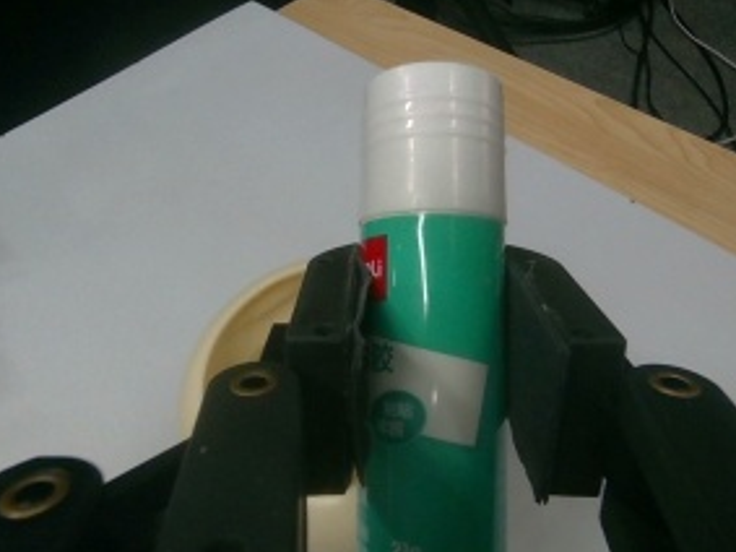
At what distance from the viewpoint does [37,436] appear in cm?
28.7

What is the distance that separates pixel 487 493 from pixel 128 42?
0.67 meters

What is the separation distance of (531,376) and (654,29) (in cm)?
171.1

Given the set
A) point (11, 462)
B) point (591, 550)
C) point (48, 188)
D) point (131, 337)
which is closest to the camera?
point (591, 550)

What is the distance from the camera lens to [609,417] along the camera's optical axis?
0.07 meters

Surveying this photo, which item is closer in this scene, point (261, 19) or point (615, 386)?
point (615, 386)

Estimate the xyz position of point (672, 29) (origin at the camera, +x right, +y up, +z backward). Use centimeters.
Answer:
(79.9, 64.6, -145.6)

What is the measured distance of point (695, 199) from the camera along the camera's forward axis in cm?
34.7

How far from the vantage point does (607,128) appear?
394 millimetres

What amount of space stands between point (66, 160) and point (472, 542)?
437 millimetres

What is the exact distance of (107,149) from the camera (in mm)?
421

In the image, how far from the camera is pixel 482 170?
0.08 meters

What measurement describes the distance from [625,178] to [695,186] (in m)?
0.04

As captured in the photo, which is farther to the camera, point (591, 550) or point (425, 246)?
point (591, 550)

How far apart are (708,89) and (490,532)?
5.022ft

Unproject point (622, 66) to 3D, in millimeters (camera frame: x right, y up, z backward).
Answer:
(642, 528, -1403)

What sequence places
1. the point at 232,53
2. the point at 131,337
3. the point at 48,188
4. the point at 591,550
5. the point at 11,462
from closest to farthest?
the point at 591,550 < the point at 11,462 < the point at 131,337 < the point at 48,188 < the point at 232,53

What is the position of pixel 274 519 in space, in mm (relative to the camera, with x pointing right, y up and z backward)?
(-7, -19, -46)

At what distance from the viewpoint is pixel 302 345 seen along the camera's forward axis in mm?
66

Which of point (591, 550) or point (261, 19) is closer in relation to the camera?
point (591, 550)

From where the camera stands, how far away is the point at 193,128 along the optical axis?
42.1cm

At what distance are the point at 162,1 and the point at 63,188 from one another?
1.121ft

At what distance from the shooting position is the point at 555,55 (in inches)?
57.67
